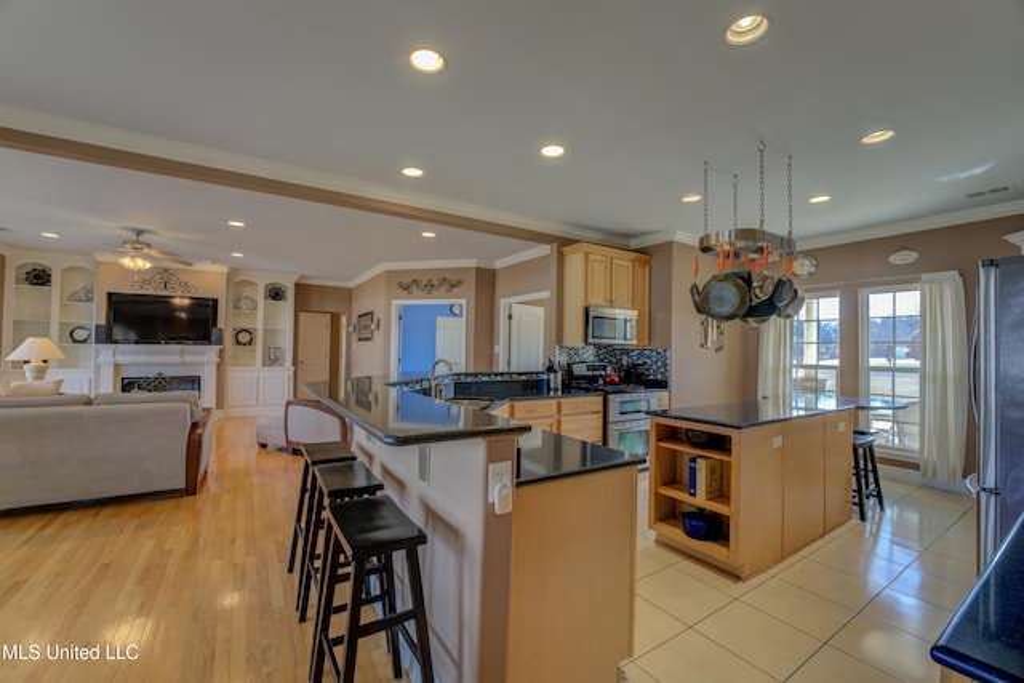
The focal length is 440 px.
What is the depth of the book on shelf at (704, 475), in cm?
268.6
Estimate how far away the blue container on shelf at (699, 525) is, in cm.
271.1
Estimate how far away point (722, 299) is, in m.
2.641
